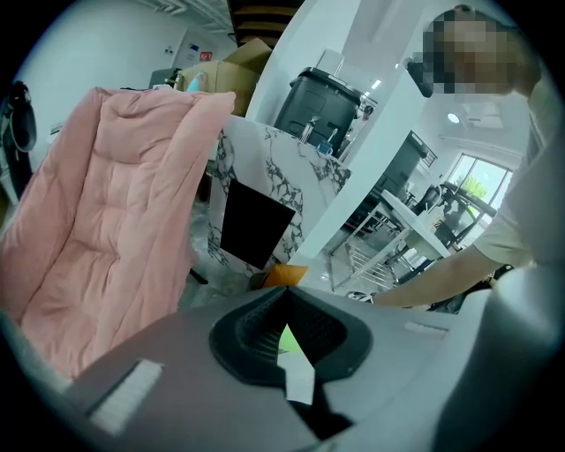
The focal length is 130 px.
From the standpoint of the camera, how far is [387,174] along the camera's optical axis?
0.917m

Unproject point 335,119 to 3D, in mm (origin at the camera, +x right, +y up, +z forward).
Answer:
(377, 754, 806)

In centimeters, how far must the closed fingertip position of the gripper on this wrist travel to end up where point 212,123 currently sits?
35.2

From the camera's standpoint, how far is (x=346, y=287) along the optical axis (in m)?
1.049

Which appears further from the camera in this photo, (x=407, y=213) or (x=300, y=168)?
(x=407, y=213)

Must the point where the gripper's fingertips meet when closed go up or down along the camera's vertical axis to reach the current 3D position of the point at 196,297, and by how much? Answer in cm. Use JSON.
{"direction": "down", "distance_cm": 35.4}

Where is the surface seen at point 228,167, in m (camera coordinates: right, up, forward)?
(-0.200, 0.197, 0.442)

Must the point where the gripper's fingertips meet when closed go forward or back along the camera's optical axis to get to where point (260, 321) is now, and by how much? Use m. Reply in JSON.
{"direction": "back", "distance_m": 0.035}

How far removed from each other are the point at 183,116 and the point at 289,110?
0.838m

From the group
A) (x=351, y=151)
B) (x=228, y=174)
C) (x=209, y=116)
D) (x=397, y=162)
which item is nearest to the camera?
(x=209, y=116)

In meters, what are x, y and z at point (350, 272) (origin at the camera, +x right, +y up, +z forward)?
(0.662, -0.505, 1.208)

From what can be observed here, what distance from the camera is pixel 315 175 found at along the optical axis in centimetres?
38.9

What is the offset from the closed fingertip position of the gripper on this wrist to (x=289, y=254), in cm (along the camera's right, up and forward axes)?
(1.6, -9.5, 48.2)

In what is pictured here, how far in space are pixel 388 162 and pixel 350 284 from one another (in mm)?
1030

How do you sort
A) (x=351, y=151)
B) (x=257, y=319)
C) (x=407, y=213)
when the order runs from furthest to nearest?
(x=351, y=151)
(x=407, y=213)
(x=257, y=319)

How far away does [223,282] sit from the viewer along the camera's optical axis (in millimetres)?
713

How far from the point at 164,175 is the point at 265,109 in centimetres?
109.9

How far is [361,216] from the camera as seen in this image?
1.137m

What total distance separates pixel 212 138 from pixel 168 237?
220 millimetres

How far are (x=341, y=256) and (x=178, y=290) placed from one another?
4.397 feet

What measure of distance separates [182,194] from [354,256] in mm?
1240

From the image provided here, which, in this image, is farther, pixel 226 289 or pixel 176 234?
pixel 226 289

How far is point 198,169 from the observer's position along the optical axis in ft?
0.713

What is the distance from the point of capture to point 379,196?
1015mm

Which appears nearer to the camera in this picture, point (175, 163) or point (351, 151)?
point (175, 163)

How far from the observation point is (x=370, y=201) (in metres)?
1.064

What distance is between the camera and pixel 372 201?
1.057 m
